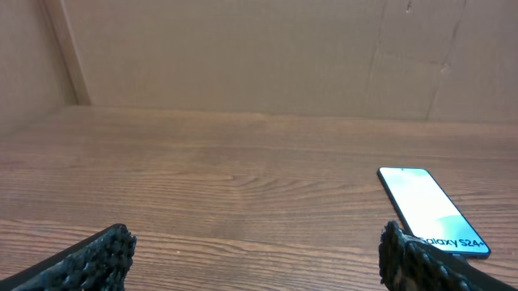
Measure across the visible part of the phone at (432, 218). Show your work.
Real size ≈ 15.3 cm
Endpoints: (391, 167), (460, 254)
Size in pixels = √((460 − 391)² + (254 − 167)²) = 111 px
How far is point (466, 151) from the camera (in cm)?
47.4
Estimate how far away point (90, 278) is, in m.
0.076
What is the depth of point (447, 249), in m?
0.282
